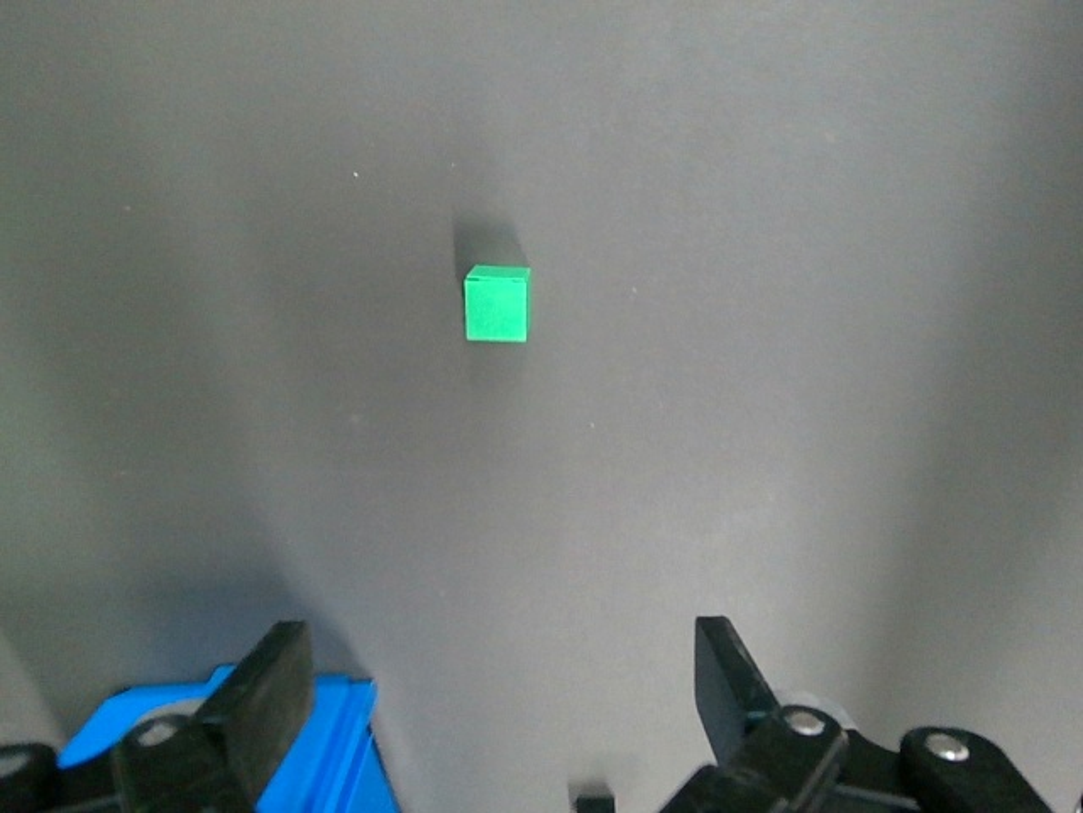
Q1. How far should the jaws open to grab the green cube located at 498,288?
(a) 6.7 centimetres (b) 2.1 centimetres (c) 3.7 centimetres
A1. c

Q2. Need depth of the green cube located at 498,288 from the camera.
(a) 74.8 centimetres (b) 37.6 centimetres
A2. b

